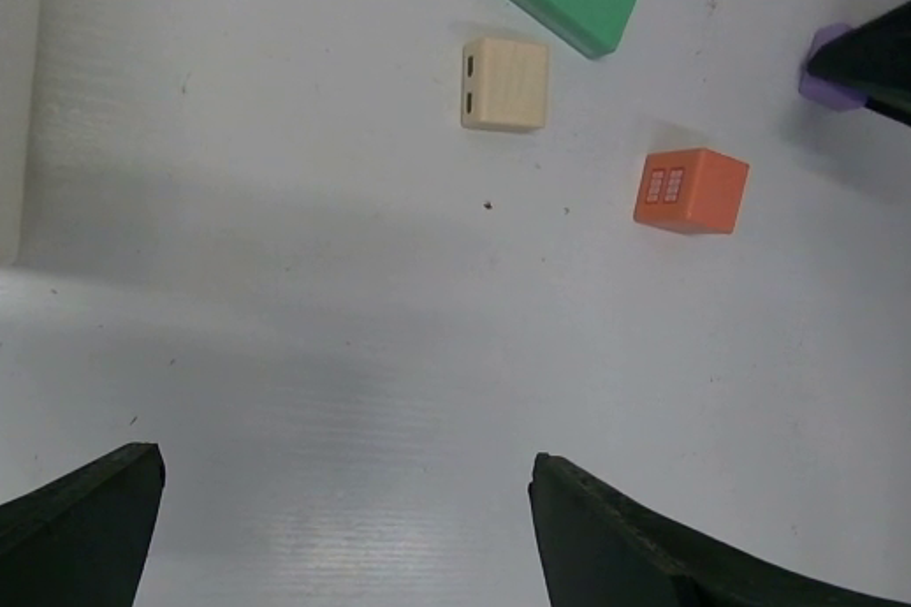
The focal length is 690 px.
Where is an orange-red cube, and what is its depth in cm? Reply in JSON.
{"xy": [692, 192], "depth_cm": 27.7}
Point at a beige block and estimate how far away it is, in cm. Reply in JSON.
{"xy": [503, 69], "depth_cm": 25.0}
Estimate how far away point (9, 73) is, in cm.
14.4
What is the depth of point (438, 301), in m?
0.274
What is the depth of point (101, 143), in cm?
21.6
